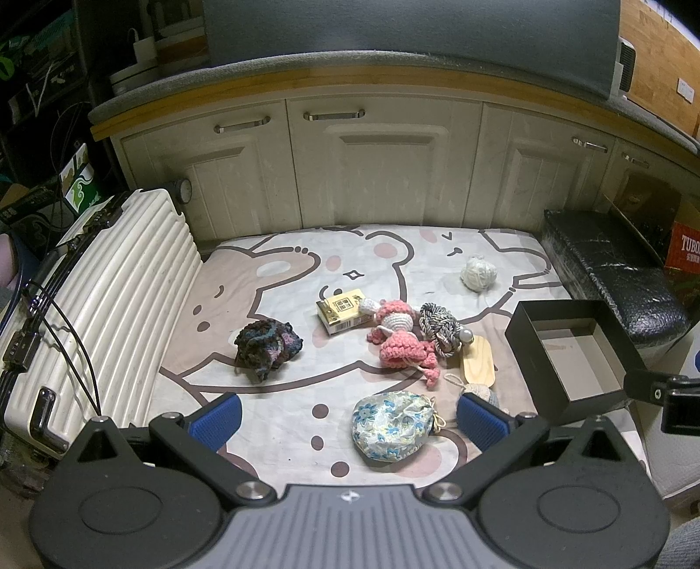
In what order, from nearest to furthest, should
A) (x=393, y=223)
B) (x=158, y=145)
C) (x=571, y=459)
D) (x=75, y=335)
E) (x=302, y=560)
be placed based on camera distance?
(x=302, y=560) → (x=571, y=459) → (x=75, y=335) → (x=158, y=145) → (x=393, y=223)

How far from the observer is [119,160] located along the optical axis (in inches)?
18.23

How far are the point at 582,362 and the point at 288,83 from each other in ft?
2.040

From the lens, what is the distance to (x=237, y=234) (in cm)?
66.4

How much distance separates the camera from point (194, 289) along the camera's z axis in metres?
0.571

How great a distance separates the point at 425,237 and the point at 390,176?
0.462ft

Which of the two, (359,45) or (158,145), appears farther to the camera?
(158,145)

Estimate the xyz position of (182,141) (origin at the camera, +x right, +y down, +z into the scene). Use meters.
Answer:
(-0.311, -0.331, 0.477)

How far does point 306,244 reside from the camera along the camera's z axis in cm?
64.6

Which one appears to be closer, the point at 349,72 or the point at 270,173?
the point at 349,72

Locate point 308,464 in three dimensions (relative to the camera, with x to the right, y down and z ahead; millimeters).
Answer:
(-50, 171, 357)

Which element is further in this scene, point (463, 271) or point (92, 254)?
point (463, 271)

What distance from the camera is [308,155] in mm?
544

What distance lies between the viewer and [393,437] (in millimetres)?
335

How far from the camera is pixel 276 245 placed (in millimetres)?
642

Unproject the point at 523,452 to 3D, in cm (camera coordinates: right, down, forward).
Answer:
(4.5, 3.5, 7.2)

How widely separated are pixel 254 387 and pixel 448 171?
0.495m

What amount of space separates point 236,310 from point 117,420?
27.6 cm

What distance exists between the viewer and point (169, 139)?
0.467 meters

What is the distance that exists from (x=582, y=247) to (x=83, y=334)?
0.815 m

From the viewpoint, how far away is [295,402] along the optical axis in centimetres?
41.3

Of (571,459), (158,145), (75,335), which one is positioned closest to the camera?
(571,459)

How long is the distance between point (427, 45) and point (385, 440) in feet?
1.755
